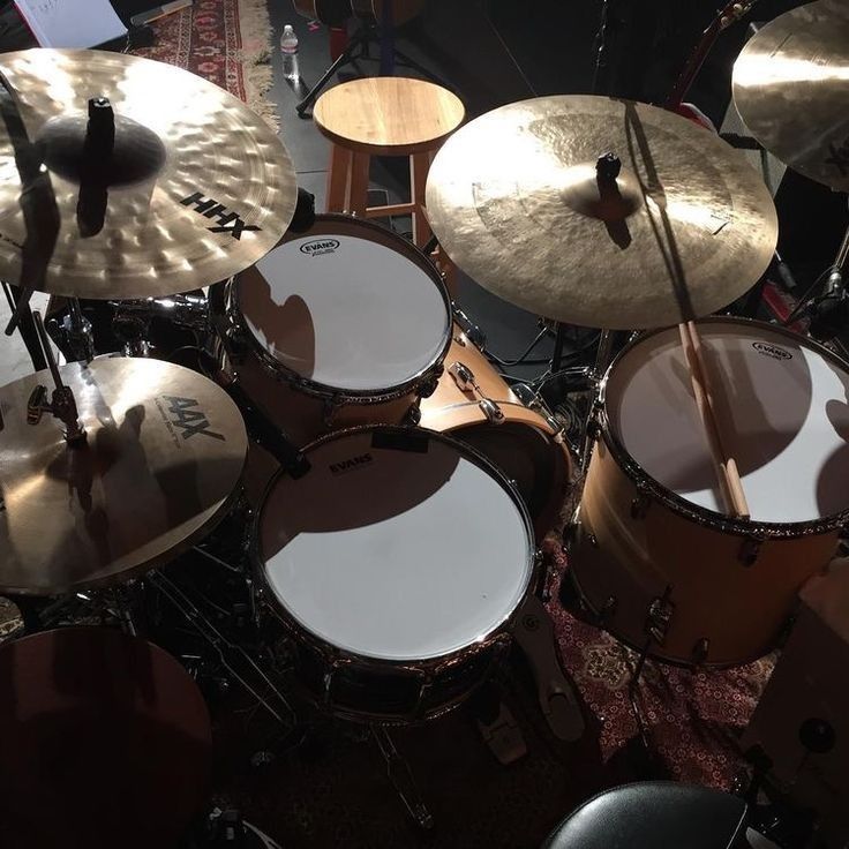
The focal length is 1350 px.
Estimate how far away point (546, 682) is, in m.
2.152
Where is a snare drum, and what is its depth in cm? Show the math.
Location: (393, 570)
Endpoints: (387, 427), (398, 720)
Size in pixels = sqrt((398 - 387)^2 + (720 - 427)^2) = 293 px
Real size ≈ 39.3 cm
Depth = focal length * real size / size in pixels = 1350 * 39.3 / 293 = 181.1 cm
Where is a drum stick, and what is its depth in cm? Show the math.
Location: (711, 423)
Endpoints: (685, 322), (738, 516)
Size in pixels = sqrt((738 - 685)^2 + (516 - 322)^2) = 201 px
Real size ≈ 28.5 cm
Depth = focal length * real size / size in pixels = 1350 * 28.5 / 201 = 191.4 cm
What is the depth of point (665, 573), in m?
1.933
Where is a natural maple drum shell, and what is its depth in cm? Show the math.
Location: (684, 569)
Endpoints: (578, 530), (788, 613)
Size in pixels = sqrt((788 - 578)^2 + (613 - 530)^2) = 226 px
Real size ≈ 32.7 cm
Depth = focal length * real size / size in pixels = 1350 * 32.7 / 226 = 195.3 cm
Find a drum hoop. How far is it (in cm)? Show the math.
Location: (390, 662)
Endpoints: (263, 588), (535, 547)
Size in pixels = sqrt((535 - 263)^2 + (588 - 547)^2) = 275 px
Real size ≈ 35.2 cm
Depth = focal length * real size / size in pixels = 1350 * 35.2 / 275 = 172.8 cm
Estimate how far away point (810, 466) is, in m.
1.895
